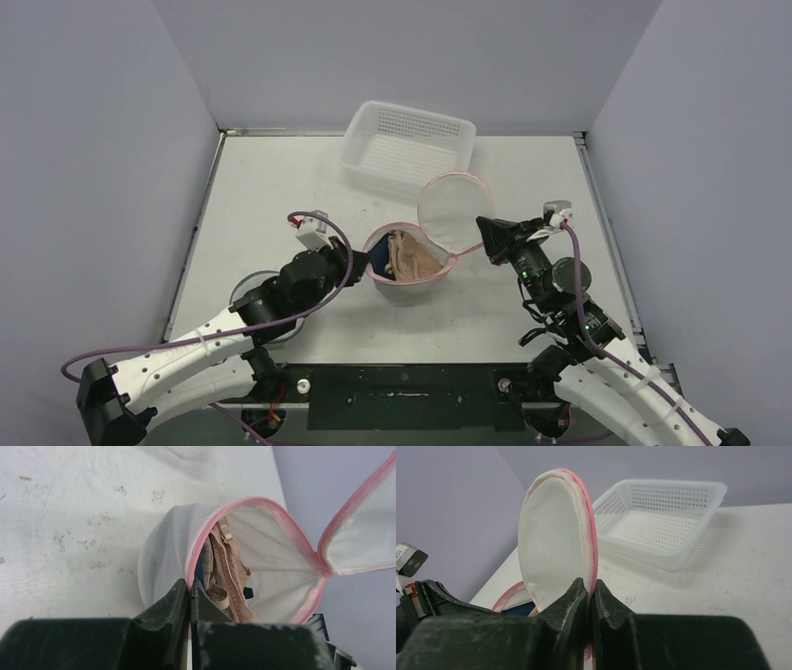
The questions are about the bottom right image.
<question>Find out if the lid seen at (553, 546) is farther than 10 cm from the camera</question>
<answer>yes</answer>
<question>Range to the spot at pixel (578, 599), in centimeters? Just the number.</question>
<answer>9.6</answer>
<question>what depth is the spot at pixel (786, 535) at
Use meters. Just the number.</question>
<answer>0.440</answer>
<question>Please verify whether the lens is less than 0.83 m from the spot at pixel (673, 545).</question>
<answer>yes</answer>
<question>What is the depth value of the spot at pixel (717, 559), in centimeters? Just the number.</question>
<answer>46.6</answer>
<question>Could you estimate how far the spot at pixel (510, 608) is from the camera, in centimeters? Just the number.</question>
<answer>31.7</answer>
